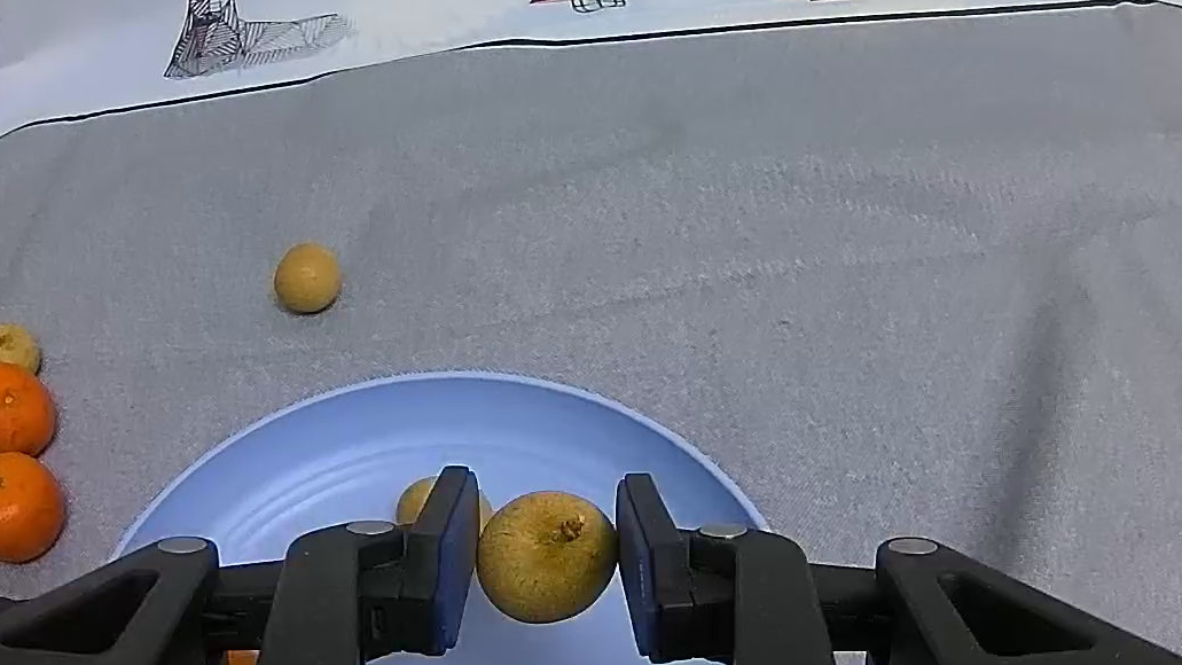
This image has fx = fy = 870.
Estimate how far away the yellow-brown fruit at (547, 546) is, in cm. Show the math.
Real size ≈ 2.1 cm
Edges: (547, 491), (547, 623)
Size in the image = 623 - 491 = 132 px
Depth = focal length · real size / size in the image = 870 · 2.1 / 132 = 13.8 cm
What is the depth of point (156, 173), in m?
0.41
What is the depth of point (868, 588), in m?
0.09
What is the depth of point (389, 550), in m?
0.10
